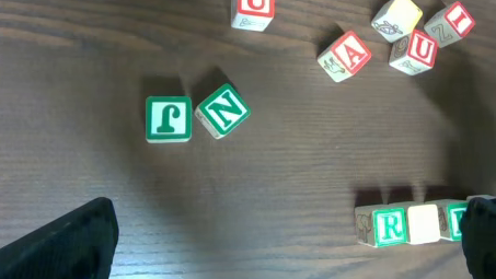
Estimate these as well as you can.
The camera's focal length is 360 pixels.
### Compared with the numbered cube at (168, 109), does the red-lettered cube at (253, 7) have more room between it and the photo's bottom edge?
yes

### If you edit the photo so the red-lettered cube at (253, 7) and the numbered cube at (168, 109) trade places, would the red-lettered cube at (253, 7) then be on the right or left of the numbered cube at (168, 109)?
left

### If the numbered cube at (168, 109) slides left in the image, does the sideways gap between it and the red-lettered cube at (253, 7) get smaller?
no

